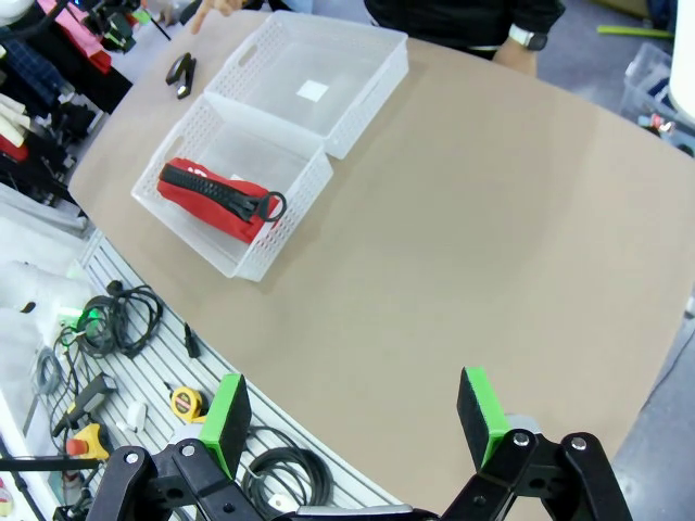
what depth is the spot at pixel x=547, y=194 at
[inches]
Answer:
about 17.9 inches
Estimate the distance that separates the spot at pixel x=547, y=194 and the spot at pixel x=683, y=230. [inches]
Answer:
about 8.0 inches
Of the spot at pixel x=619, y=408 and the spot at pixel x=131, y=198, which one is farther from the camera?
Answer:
the spot at pixel x=131, y=198
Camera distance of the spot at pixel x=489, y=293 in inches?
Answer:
about 17.7 inches
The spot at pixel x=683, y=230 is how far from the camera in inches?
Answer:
about 15.0 inches
